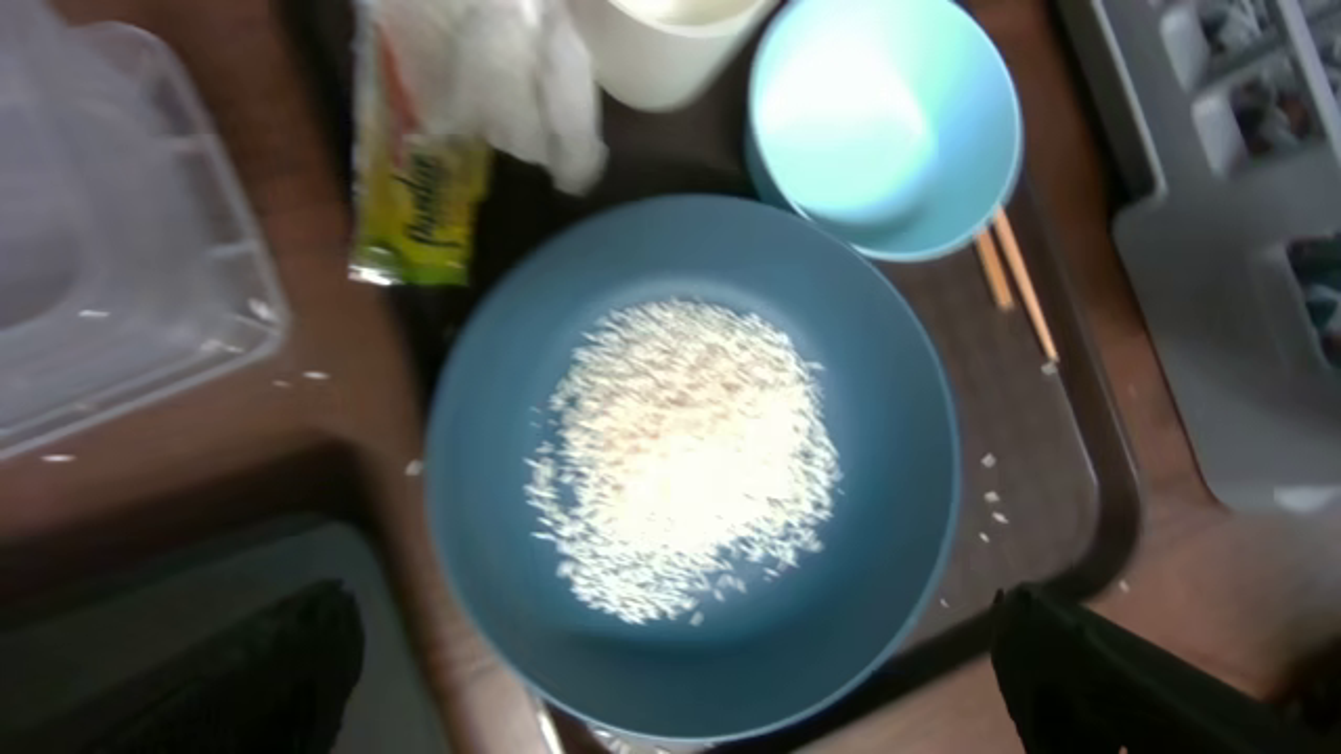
> What are the coordinates, in centimetres, of the white cup in a camera-centered frame with axes x right, y down, z forward?
[-0.4, -11.6, 23.4]
